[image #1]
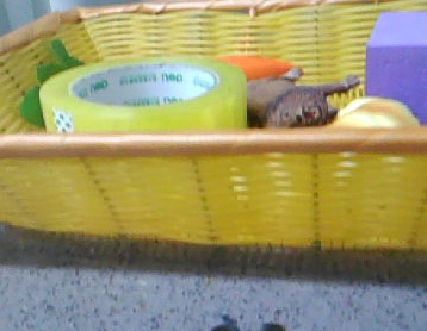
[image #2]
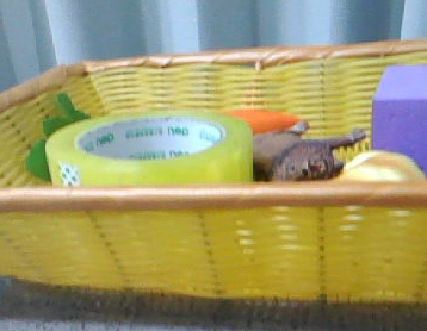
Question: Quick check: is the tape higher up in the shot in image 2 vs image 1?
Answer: No.

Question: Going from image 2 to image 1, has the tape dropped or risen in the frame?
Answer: Risen.

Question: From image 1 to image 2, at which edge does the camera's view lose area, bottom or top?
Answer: Bottom.

